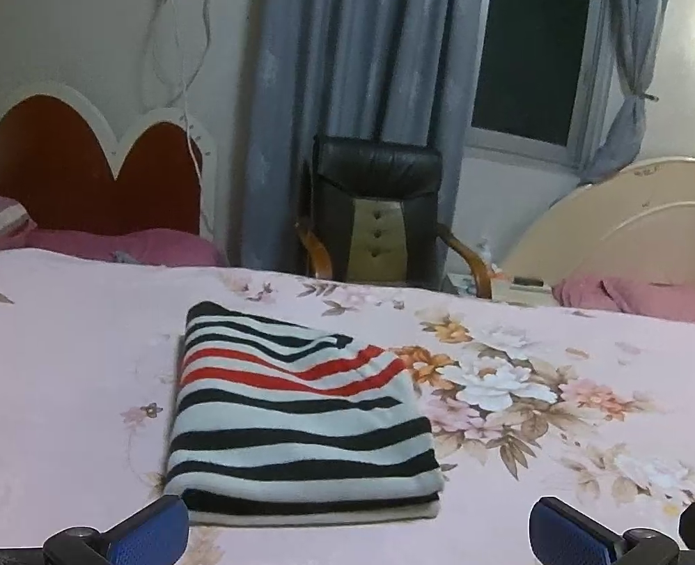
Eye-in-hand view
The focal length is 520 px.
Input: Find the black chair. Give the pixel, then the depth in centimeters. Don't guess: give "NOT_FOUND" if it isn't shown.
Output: column 374, row 207, 166 cm
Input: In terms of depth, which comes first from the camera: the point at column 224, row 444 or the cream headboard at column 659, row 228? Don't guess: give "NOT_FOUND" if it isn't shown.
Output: point at column 224, row 444
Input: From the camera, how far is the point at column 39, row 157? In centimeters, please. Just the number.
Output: 170
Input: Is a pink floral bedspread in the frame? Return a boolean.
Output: true
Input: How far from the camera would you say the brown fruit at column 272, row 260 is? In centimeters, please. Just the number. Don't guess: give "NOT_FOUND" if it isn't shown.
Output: NOT_FOUND
